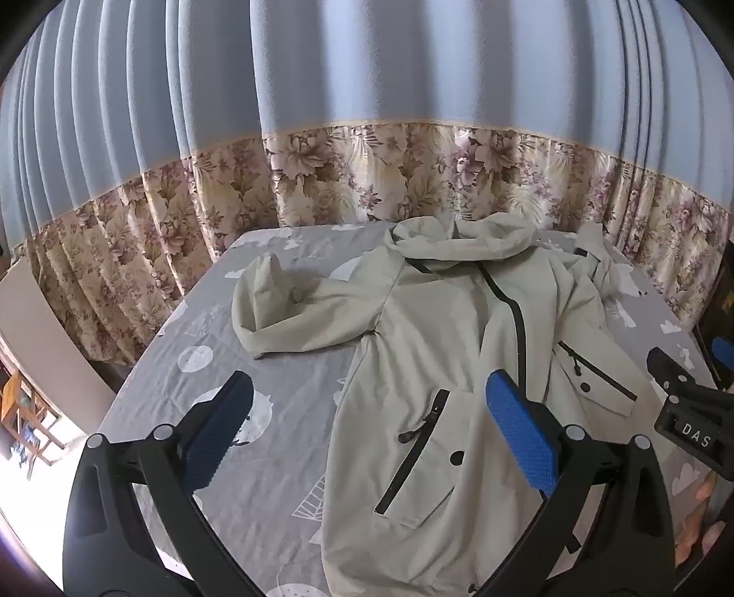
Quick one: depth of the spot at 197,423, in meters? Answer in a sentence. From the viewpoint of this photo, the spot at 197,423 is 0.068 m away.
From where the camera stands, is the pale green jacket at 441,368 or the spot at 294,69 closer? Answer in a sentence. Of the spot at 294,69 and the pale green jacket at 441,368, the one nearer the lens is the pale green jacket at 441,368.
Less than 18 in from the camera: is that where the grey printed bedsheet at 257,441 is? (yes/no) yes
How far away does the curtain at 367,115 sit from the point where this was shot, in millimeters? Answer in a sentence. Relative to the camera, the curtain at 367,115 sits at a depth of 525 mm.
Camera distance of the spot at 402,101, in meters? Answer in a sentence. From where the picture was taken, the spot at 402,101 is about 0.530 m away.
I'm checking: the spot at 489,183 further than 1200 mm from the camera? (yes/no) no
